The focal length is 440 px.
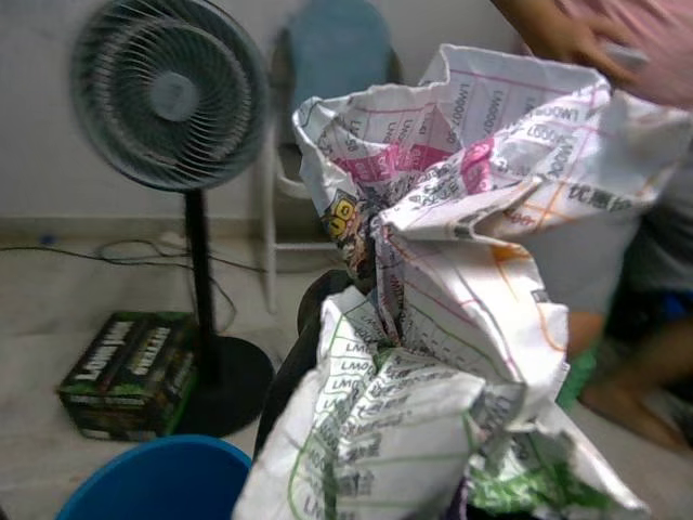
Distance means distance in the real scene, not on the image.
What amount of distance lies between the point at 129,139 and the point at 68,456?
65.9cm

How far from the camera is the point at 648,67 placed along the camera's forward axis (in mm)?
616

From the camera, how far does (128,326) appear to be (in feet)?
3.114

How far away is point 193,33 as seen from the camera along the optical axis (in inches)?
22.35

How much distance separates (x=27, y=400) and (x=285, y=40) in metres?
1.079

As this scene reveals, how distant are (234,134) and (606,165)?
23.89 inches

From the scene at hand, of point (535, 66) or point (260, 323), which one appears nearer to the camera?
point (535, 66)

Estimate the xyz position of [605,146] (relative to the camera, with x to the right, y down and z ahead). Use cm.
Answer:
(4.1, -1.8, 7.0)

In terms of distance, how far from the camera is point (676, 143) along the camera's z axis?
6.9cm

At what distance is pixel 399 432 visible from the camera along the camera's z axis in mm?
64

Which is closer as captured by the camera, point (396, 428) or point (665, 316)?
point (396, 428)

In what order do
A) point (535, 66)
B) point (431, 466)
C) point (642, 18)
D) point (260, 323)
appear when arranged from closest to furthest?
point (431, 466), point (535, 66), point (642, 18), point (260, 323)

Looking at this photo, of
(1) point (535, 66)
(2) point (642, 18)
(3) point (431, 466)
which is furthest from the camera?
(2) point (642, 18)

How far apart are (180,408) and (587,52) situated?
0.966 m

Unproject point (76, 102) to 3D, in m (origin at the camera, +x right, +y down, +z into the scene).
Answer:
(-0.345, -0.197, 0.558)

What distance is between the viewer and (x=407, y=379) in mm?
71

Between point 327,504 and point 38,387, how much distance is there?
115.8 cm

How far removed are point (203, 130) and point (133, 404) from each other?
0.536 meters

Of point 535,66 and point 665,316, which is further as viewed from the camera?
point 665,316

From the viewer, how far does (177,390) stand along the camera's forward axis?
2.991ft

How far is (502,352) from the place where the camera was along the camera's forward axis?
0.063 m

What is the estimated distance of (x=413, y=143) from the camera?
103 millimetres

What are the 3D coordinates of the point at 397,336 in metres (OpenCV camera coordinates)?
(0.009, 0.014, 0.078)
